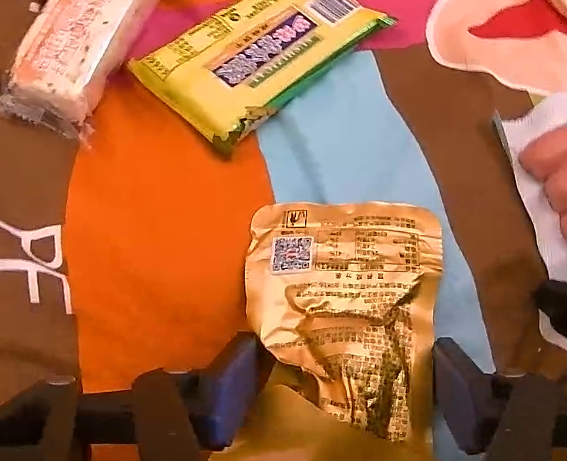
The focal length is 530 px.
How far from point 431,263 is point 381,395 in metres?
0.040

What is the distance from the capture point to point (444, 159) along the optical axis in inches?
7.32

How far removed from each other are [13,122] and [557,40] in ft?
0.823

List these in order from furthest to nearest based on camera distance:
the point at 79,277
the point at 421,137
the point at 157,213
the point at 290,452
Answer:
the point at 421,137 > the point at 157,213 > the point at 79,277 > the point at 290,452

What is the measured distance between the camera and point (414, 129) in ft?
0.645

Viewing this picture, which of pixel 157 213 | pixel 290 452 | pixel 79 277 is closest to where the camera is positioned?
pixel 290 452

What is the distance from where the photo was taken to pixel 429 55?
229mm

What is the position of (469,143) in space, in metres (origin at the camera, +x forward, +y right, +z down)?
(0.191, 0.070, -0.033)

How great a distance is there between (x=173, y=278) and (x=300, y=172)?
0.061 meters

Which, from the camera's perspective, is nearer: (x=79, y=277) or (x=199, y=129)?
(x=79, y=277)

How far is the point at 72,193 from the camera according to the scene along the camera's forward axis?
0.543 feet

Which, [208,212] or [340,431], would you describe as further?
[208,212]

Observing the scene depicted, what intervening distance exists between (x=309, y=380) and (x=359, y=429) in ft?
0.061

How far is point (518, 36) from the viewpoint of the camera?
23.3cm

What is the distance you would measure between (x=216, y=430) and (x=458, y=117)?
15.5 centimetres

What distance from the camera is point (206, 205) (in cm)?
17.8

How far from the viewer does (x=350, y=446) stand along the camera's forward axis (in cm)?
12.7

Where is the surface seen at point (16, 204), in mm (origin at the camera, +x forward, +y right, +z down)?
(157, -87, -8)

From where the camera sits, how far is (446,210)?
6.81 inches

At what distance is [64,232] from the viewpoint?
15.6 centimetres

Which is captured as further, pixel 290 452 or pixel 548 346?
pixel 548 346

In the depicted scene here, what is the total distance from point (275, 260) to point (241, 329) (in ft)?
0.074

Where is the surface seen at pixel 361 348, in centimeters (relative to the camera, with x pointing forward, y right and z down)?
(13.8, 2.0, 3.2)
